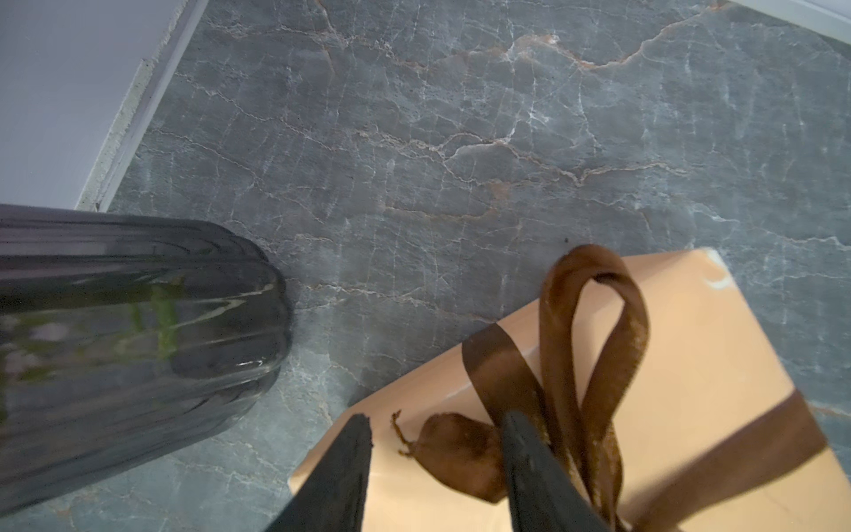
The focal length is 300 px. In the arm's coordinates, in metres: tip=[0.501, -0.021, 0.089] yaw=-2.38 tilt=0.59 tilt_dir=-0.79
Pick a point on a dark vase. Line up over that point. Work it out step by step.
Dark vase: pixel (146, 313)
Spot straight below the gripper: (429, 425)
Gap right in the image ≈ -0.093 m
Gap up in the image ≈ 0.035 m
Image right, in the arm's axes = (cos(yaw), sin(yaw)) = (cos(-2.38), sin(-2.38)) = (-0.724, -0.690)
Image up, in the arm's axes = (-sin(yaw), cos(yaw)) = (0.690, -0.724)
Move = gap right * image right + gap up * image up = -0.093 * (-0.724, -0.690) + 0.035 * (0.690, -0.724) = (0.091, 0.039) m
Goal = tip + move = (0.501, -0.021) + (0.091, 0.039) = (0.592, 0.018) m
Distance to move = sqrt(0.091^2 + 0.039^2) = 0.099 m
Lined up to begin with (within 0.02 m)? 0.099 >= 0.02, so no
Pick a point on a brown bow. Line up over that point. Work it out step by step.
Brown bow: pixel (471, 457)
Spot straight below the gripper: (429, 425)
Gap right in the image ≈ 0.013 m
Gap up in the image ≈ -0.008 m
Image right, in the arm's axes = (cos(yaw), sin(yaw)) = (cos(-2.38), sin(-2.38)) = (-0.724, -0.690)
Image up, in the arm's axes = (-sin(yaw), cos(yaw)) = (0.690, -0.724)
Move = gap right * image right + gap up * image up = 0.013 * (-0.724, -0.690) + (-0.008) * (0.690, -0.724) = (-0.015, -0.003) m
Goal = tip + move = (0.501, -0.021) + (-0.015, -0.003) = (0.486, -0.024) m
Distance to move = sqrt((-0.015)^2 + (-0.003)^2) = 0.015 m
Lined up to begin with (within 0.02 m)? 0.015 < 0.02, so yes
